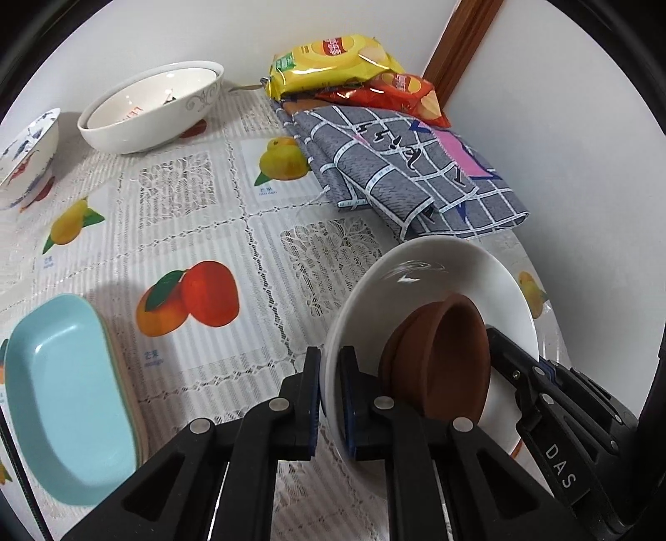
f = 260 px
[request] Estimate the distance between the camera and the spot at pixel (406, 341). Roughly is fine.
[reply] 4 inches.
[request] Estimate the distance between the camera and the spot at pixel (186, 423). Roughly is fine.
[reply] 5 inches.
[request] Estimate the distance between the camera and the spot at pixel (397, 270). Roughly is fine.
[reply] 5 inches.
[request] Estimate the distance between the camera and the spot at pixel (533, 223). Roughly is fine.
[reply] 14 inches.
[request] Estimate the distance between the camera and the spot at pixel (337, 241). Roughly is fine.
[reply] 8 inches.
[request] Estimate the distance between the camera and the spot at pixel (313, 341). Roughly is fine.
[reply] 7 inches.
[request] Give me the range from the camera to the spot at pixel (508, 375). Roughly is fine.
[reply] 4 inches.
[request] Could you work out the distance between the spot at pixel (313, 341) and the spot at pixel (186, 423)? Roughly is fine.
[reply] 4 inches.
